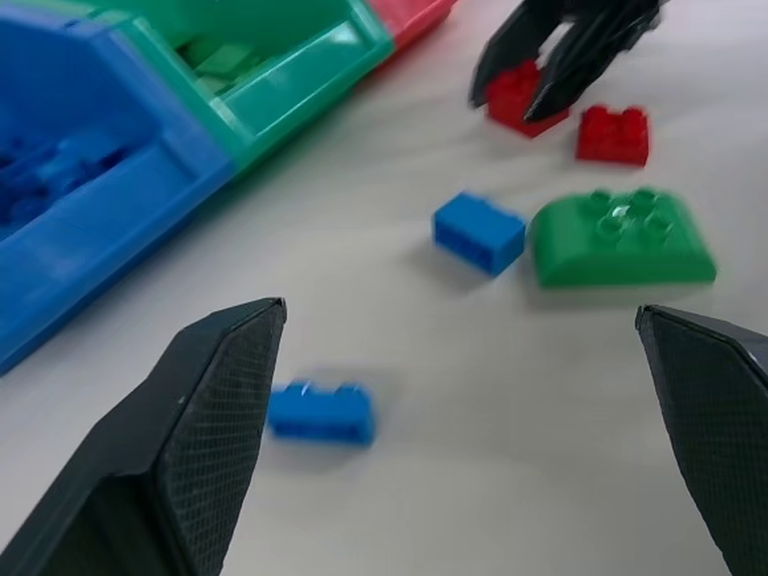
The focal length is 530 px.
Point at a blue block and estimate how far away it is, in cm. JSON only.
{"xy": [485, 234], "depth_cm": 19.5}
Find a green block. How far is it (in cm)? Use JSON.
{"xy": [598, 237], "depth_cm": 18.2}
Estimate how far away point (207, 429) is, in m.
0.07
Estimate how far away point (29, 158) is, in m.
0.25
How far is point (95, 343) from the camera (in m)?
0.19
